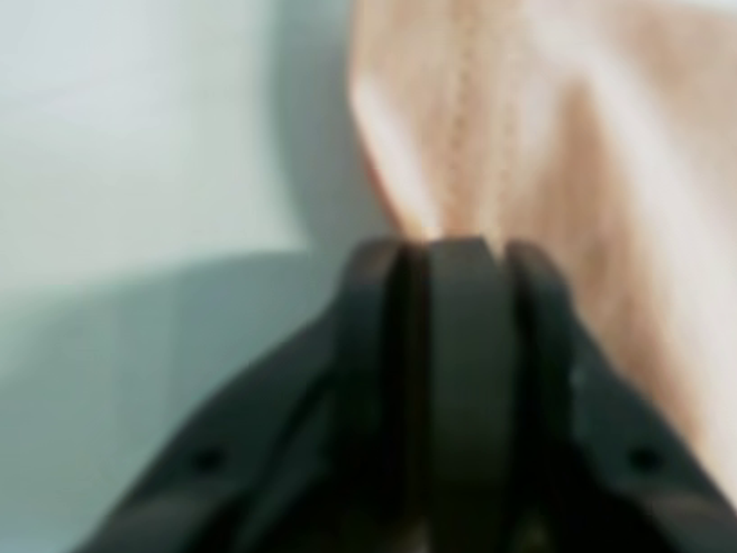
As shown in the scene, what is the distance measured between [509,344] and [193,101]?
2.11 inches

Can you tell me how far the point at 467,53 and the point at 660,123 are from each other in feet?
0.085

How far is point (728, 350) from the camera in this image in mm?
120

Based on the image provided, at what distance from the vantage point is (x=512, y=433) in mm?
90

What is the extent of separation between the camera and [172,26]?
125 mm

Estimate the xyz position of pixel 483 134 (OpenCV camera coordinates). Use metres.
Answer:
(0.014, -0.017, 0.122)

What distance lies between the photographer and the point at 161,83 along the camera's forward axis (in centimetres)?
12.3

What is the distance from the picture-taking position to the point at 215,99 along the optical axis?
0.404 feet

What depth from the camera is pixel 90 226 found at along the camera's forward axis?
0.119 meters

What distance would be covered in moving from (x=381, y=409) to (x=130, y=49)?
0.060m

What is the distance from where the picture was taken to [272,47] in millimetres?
125

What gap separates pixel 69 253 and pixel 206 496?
48mm

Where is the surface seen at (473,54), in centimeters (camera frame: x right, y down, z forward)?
(1.3, -2.7, 12.4)

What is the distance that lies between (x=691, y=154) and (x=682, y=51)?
1.4 centimetres

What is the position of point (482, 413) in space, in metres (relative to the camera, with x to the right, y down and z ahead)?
(0.010, 0.013, 0.088)

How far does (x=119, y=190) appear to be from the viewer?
120mm

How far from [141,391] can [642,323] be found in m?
0.061

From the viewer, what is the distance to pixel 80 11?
12.5 cm
